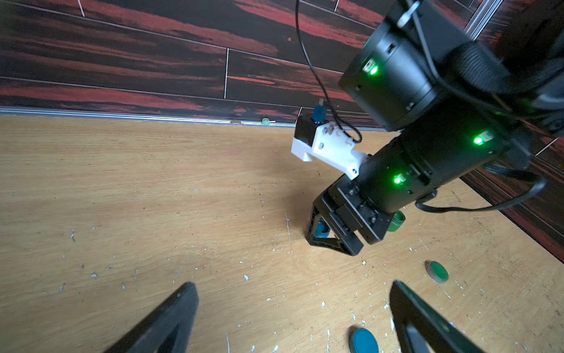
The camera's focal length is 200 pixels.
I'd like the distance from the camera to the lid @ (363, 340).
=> 23.9 cm
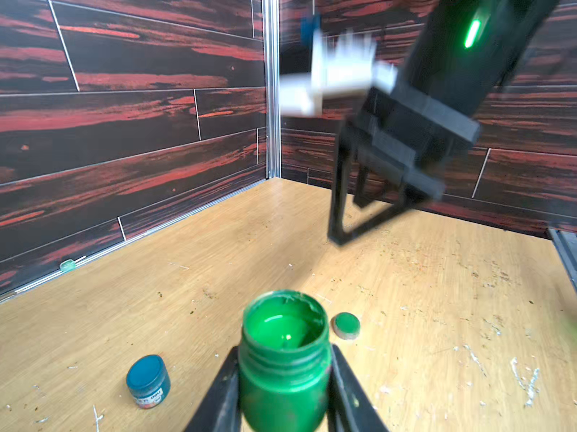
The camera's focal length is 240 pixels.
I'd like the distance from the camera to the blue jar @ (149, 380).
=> 22.0 cm
